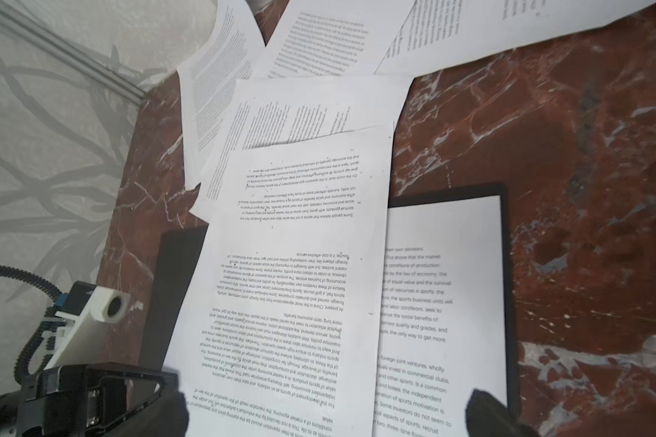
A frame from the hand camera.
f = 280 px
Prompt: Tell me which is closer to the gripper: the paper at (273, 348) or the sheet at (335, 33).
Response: The paper

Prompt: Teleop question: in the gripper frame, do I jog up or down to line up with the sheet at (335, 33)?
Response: Up

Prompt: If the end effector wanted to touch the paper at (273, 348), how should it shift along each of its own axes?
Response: 4.8 cm to the left, 13.3 cm down and 15.2 cm forward

